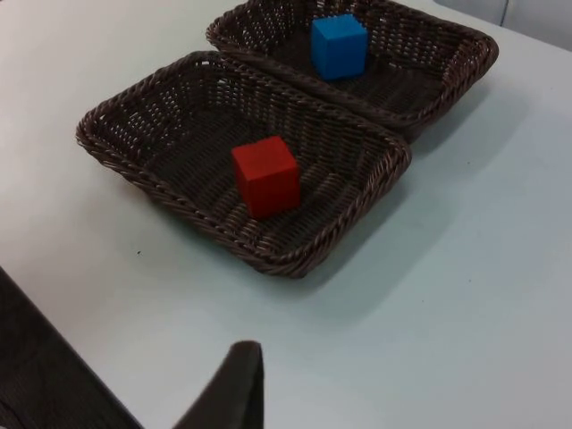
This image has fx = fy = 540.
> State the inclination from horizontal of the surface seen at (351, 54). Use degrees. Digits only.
88
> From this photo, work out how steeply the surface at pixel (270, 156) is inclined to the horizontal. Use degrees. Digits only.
1
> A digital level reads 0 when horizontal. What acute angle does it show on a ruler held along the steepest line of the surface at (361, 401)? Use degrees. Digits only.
0
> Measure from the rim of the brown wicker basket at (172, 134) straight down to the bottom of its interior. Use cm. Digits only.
5
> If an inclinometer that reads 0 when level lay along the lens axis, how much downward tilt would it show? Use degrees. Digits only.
47
